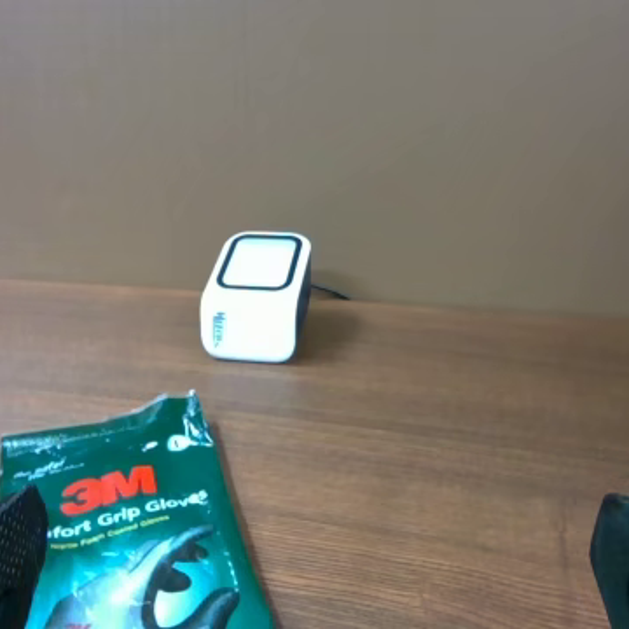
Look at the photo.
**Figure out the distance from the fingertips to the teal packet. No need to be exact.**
24 centimetres

